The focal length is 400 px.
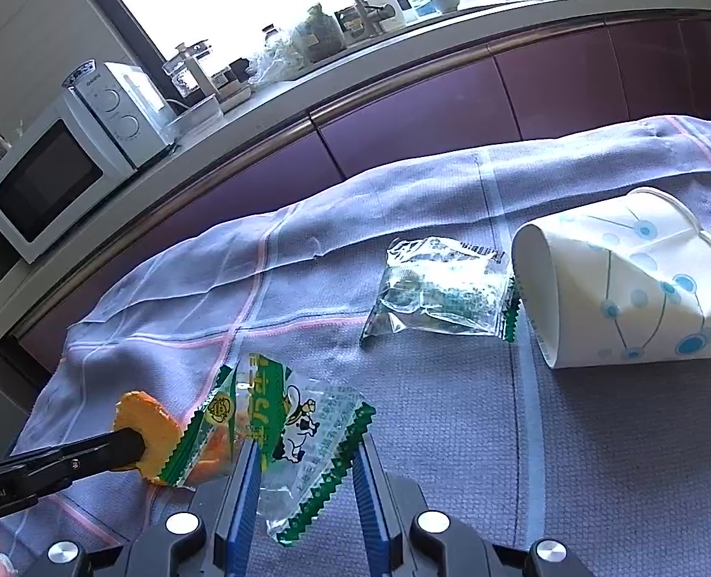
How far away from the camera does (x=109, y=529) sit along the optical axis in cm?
15.2

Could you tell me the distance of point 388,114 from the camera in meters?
0.586

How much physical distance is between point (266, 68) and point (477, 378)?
1046 mm

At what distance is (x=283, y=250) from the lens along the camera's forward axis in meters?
0.286

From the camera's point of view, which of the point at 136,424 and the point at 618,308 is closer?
the point at 618,308

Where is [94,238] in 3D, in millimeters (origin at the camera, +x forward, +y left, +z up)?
(552, 422, 100)

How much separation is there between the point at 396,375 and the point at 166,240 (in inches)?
21.46

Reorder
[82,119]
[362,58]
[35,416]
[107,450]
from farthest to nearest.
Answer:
[82,119] > [362,58] > [35,416] > [107,450]

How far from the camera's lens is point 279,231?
11.70 inches

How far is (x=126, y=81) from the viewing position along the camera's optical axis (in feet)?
2.116

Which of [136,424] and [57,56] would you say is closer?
[136,424]

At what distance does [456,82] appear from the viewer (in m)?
0.580

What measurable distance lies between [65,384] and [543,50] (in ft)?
2.846

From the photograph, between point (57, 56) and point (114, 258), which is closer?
point (114, 258)

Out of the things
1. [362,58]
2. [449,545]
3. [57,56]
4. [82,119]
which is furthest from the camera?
[57,56]

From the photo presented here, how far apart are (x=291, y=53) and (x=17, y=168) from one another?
0.727 m

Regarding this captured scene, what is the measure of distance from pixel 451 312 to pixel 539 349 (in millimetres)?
41

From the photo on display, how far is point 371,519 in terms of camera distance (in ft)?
0.257

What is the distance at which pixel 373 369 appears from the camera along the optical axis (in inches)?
6.88

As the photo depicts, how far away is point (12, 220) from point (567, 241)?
100.5cm

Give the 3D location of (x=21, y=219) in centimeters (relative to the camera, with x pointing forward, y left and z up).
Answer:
(65.8, 73.9, 19.6)

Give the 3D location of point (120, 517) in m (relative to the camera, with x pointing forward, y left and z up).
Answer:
(0.157, 0.123, -0.119)

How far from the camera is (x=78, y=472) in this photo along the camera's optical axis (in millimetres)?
140
